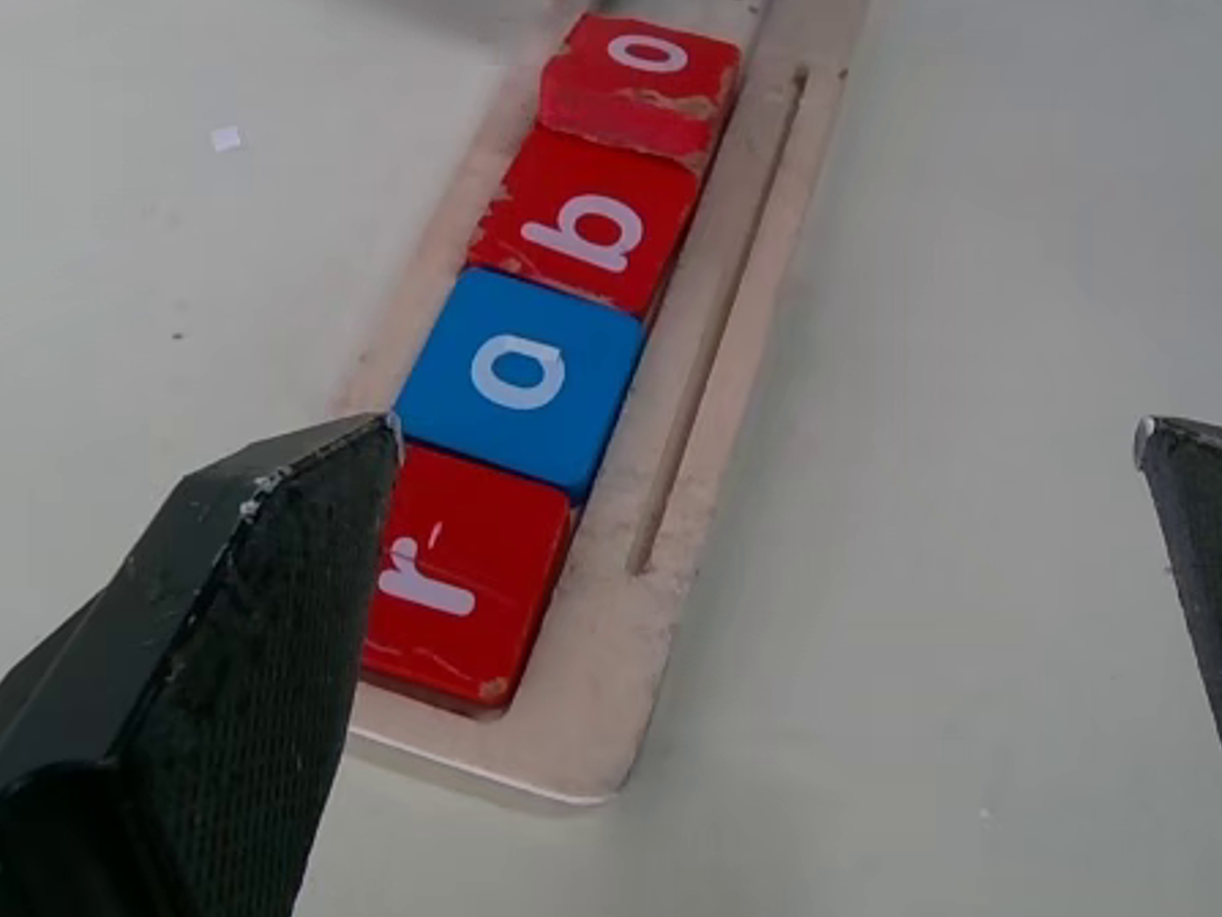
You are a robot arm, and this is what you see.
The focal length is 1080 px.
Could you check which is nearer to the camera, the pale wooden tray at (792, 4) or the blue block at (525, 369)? the blue block
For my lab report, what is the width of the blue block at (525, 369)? 3 centimeters
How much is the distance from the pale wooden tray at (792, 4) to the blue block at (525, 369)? 10 centimeters
